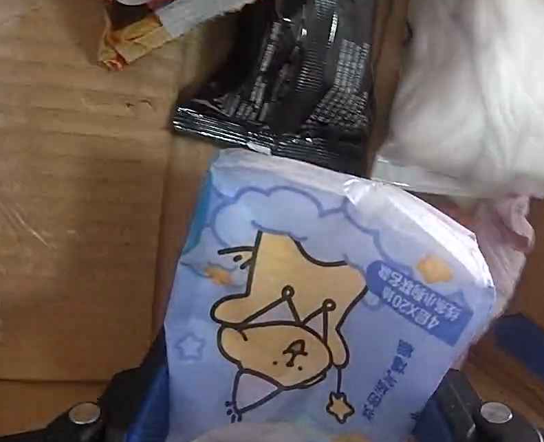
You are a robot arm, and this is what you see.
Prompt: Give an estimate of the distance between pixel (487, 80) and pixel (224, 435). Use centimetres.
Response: 16.1

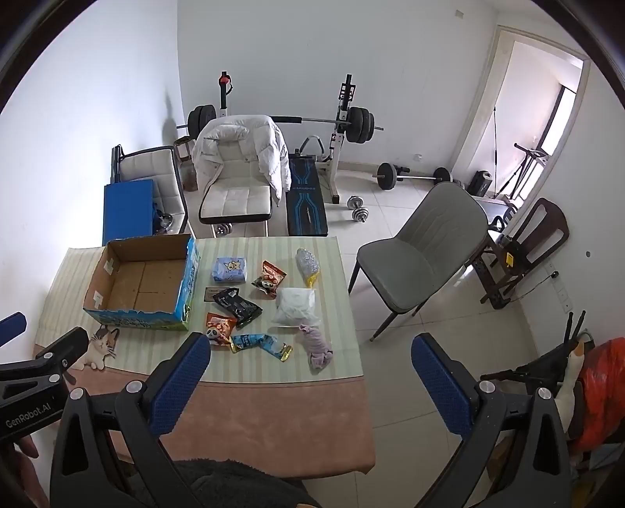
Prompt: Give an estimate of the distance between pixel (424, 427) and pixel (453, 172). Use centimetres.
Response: 282.3

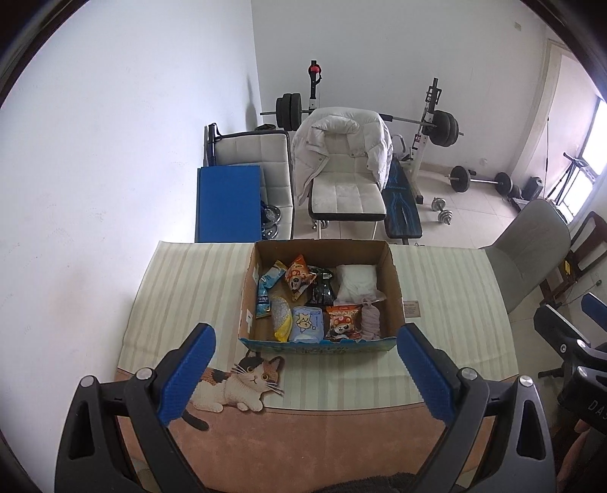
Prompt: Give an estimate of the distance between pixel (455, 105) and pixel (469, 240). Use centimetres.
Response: 140.3

